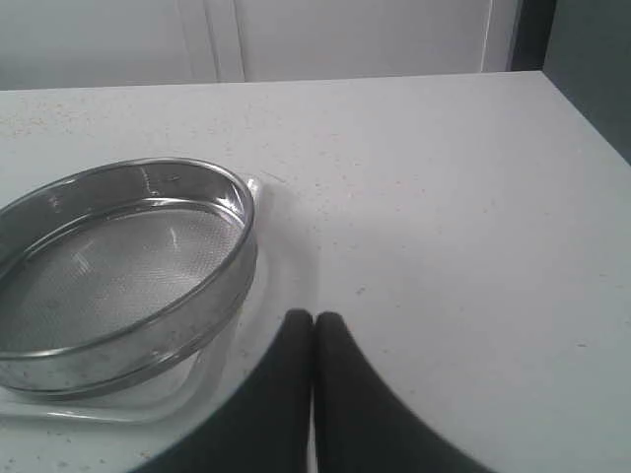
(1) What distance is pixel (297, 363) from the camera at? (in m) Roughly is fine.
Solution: Approx. 0.09 m.
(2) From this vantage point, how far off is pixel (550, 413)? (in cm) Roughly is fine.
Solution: Approx. 28 cm.
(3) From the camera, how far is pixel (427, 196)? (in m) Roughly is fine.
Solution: Approx. 0.46 m.
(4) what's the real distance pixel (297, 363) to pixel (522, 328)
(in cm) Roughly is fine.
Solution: Approx. 28 cm.
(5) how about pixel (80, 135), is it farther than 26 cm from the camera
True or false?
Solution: True.
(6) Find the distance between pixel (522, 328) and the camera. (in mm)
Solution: Approx. 329 mm.
